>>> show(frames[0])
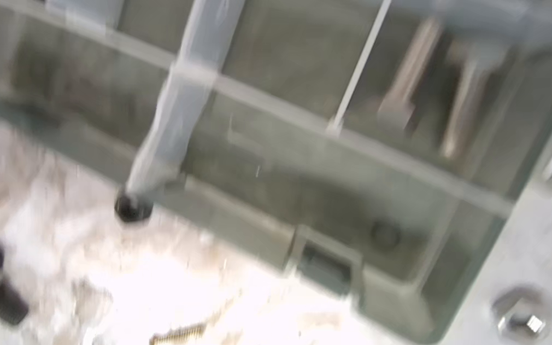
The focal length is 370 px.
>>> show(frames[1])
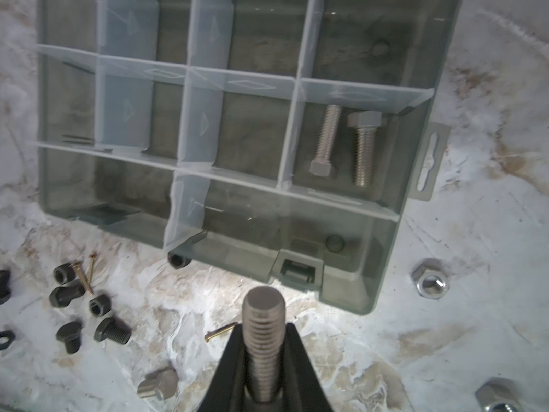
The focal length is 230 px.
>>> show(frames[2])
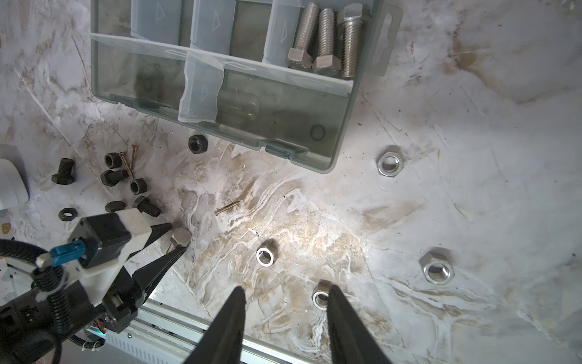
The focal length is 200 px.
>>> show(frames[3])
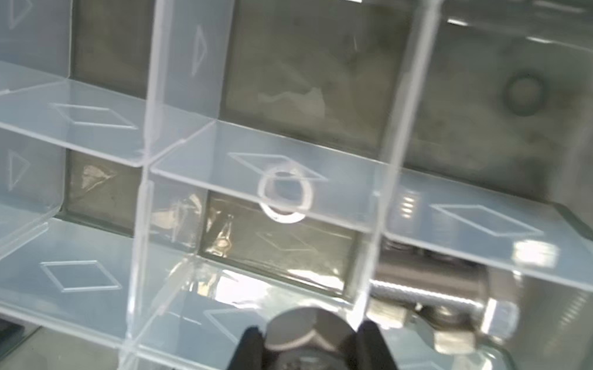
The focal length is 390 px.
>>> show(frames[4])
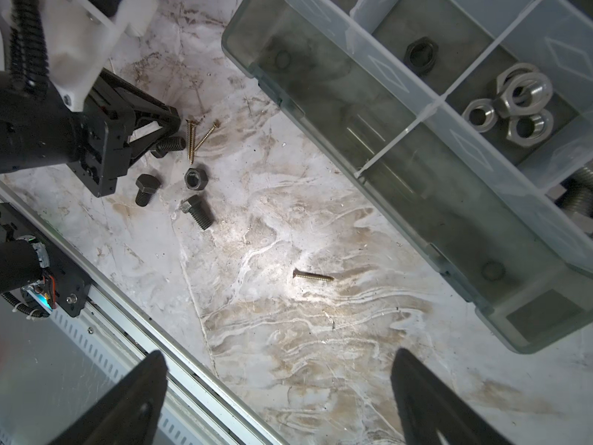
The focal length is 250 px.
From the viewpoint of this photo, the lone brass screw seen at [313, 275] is 25 centimeters away.
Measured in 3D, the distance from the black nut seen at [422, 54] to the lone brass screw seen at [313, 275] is 19 centimeters.
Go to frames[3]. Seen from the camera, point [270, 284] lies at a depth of 19 centimeters.
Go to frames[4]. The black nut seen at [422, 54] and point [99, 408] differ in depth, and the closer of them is point [99, 408].
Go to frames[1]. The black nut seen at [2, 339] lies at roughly 32 centimeters from the camera.
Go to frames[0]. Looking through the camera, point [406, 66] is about 18 centimeters away.
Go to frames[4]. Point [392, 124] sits 21 centimeters from the camera.
